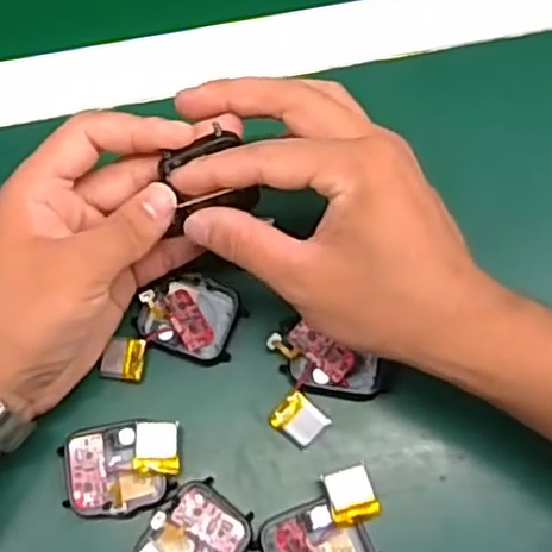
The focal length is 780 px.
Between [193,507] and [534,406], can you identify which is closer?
[534,406]

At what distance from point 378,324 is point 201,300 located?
0.341ft

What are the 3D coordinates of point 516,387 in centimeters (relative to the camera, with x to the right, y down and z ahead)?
(8.9, 4.1, 29.9)

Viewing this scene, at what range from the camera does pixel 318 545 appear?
13.12 inches

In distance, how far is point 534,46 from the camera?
0.423m

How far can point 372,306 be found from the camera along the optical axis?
0.295 meters

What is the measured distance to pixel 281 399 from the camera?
0.358 meters

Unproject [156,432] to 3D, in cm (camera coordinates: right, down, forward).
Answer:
(-5.2, 6.8, 33.9)

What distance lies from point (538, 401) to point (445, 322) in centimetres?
4.5

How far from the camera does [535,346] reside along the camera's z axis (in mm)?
298

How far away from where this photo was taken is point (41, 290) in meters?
0.289

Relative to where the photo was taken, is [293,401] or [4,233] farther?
[293,401]

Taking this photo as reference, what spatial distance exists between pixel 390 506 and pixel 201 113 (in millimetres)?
189

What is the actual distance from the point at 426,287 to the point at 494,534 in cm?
12.3

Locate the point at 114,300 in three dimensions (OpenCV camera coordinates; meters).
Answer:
(-0.073, 0.011, 0.345)

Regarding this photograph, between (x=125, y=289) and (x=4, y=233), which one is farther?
(x=125, y=289)

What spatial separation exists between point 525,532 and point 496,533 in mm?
12

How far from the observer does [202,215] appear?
1.044ft

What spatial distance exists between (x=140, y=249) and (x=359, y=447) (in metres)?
0.133

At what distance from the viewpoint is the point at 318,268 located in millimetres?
295

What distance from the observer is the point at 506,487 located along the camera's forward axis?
0.353 meters
